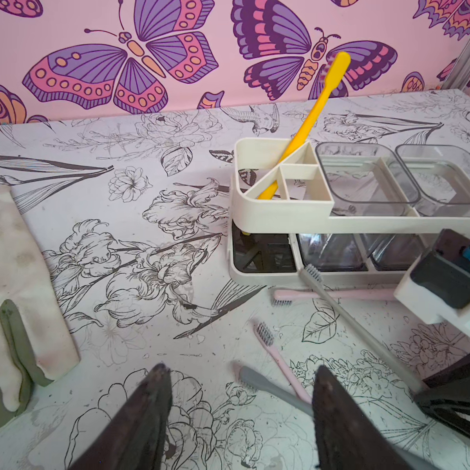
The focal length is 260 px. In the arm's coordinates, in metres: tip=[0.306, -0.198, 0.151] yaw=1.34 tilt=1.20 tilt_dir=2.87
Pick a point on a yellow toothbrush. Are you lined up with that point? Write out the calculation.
Yellow toothbrush: pixel (337, 72)
Spot straight below the gripper: (225, 432)
Error right in the image ≈ 0.073 m
Error up in the image ≈ 0.198 m
Image right, in the arm's axes = (cos(yaw), sin(yaw)) = (cos(1.34), sin(1.34)) = (0.229, 0.973)
Image up, in the arm's axes = (-sin(yaw), cos(yaw)) = (-0.973, 0.229)
Move = error right × image right + error up × image up = 0.073 × (0.229, 0.973) + 0.198 × (-0.973, 0.229) = (-0.176, 0.116) m
New position = tip + move = (0.306, -0.198) + (-0.176, 0.116) = (0.130, -0.082) m
Length of the move = √((-0.176)² + 0.116²) = 0.211 m
Lined up (within 0.02 m)? 0.211 ≥ 0.02, so no
